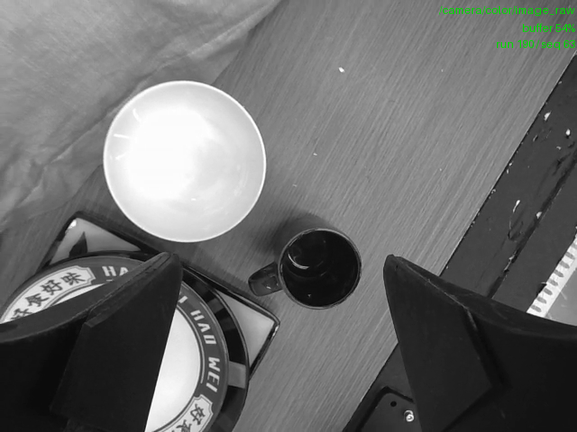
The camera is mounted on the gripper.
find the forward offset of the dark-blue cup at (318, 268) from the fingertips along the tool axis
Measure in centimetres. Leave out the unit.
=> 8.9
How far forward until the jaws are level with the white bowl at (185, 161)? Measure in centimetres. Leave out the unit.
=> 15.4
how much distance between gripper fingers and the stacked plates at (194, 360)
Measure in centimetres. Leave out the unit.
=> 21.7
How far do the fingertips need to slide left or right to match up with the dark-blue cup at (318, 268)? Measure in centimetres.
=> right 3.1
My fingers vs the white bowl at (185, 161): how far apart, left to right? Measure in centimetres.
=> left 8.6
